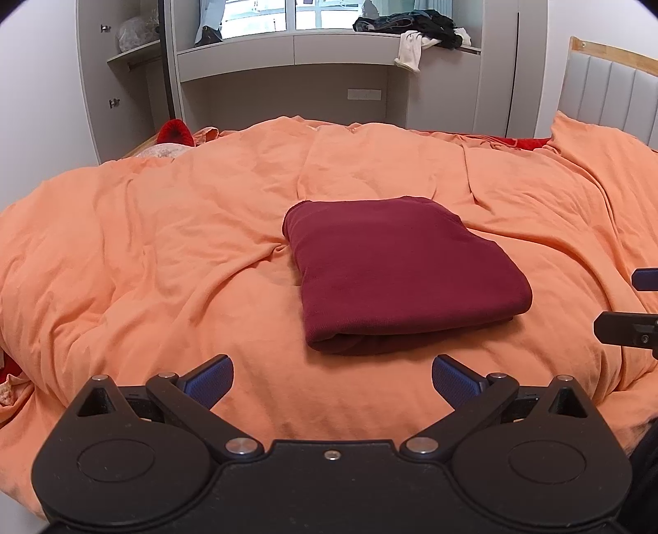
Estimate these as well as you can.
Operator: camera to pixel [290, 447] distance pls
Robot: 2.4 in
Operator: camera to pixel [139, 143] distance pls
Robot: 73.2 in
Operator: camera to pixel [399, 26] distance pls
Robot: 52.5 in
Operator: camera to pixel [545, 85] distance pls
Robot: 55.4 in
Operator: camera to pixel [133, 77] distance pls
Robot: 60.2 in
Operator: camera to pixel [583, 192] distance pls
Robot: 18.9 in
